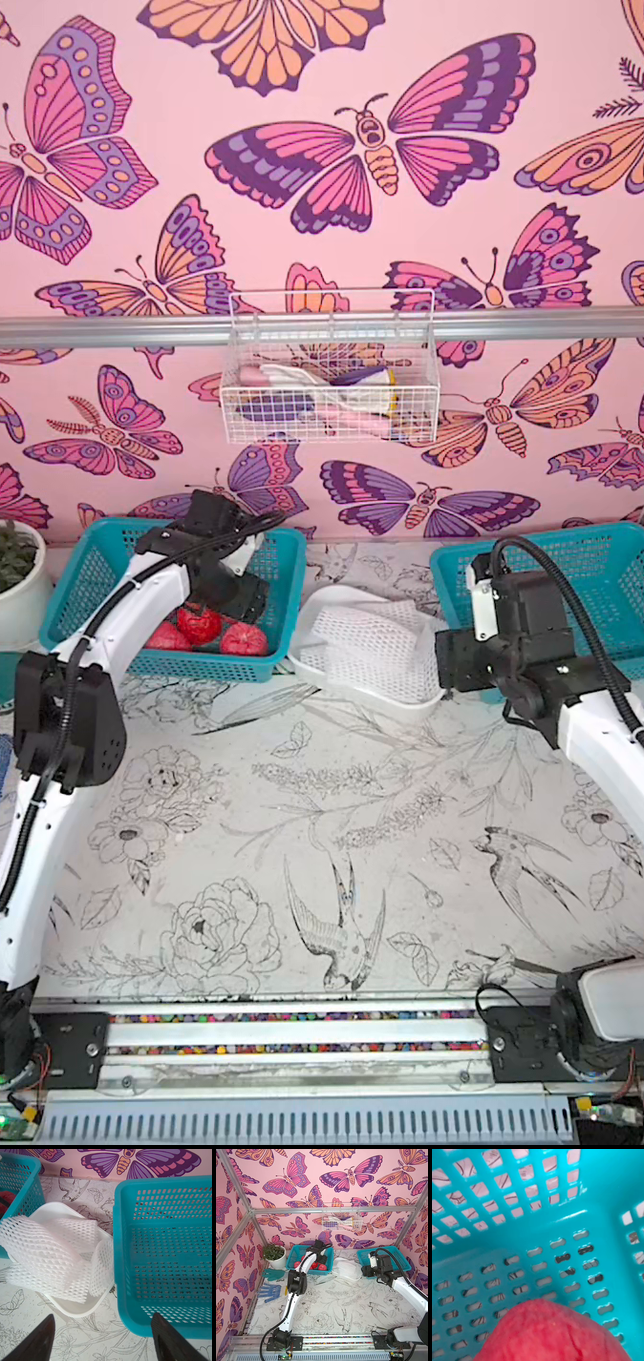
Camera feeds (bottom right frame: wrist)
1. what's the real distance the point at (518, 1267) to the point at (532, 1200)
(A) 41 millimeters
(B) 59 millimeters
A
2. Let me know whether the point at (434, 1282) is farther from the camera than 300 millimeters.
(A) No
(B) Yes
A
3. Which sits in front relative to the camera, the point at (518, 1267) or the point at (601, 1161)?
(A) the point at (601, 1161)
(B) the point at (518, 1267)
A
4. Less than 180 millimeters between the lens and the point at (604, 1180)?
(A) No
(B) Yes
B
